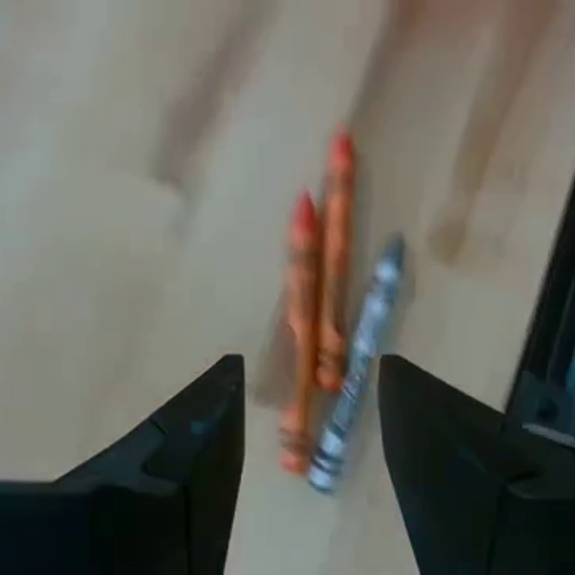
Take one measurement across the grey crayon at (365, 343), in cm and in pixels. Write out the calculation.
True span: about 9.1 cm
Opposite edges: (318, 489), (401, 236)
Span in the image = sqrt((401 - 318)^2 + (489 - 236)^2) = 266 px
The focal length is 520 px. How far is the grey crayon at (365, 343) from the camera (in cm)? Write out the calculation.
Depth = focal length * true span / span in the image = 520 * 9.1 / 266 = 17.8 cm
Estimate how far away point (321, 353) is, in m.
0.173
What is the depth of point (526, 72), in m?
0.201
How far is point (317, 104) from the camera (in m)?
0.182
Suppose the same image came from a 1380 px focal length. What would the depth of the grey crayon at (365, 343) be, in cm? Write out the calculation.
Depth = focal length * true span / span in the image = 1380 * 9.1 / 266 = 47.2 cm
